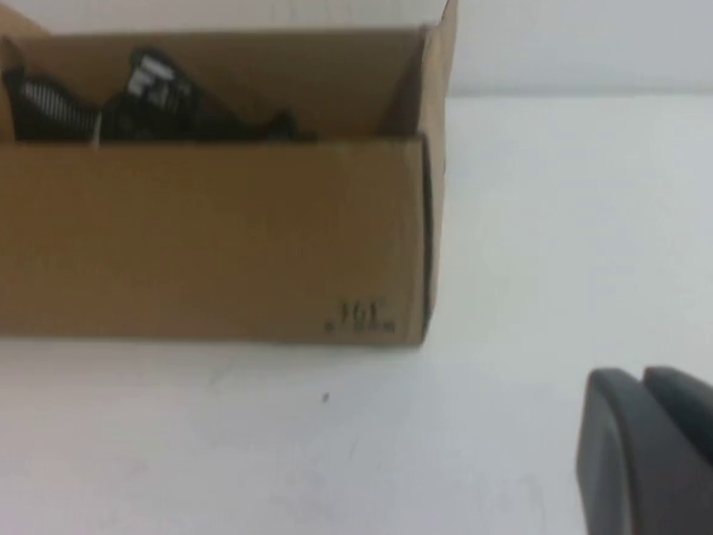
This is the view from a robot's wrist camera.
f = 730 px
Query: what is distance between pixel (x=220, y=413) and pixel (x=529, y=358)
Report lengths in inches. Number only.
Result: 6
Query: what is distance between pixel (x=553, y=462) and pixel (x=486, y=273)
Report lengths in inches. Number only.
Result: 6
Query: what is distance between pixel (x=52, y=340) and pixel (x=45, y=56)
Report lengths in inches. Number only.
Result: 9
Query: Relative to the camera, is pixel (x=529, y=358) nearer than pixel (x=553, y=462)?
Result: nope
Query: Verify: pixel (x=486, y=273) has smaller depth from the camera than pixel (x=475, y=380).
Result: nope
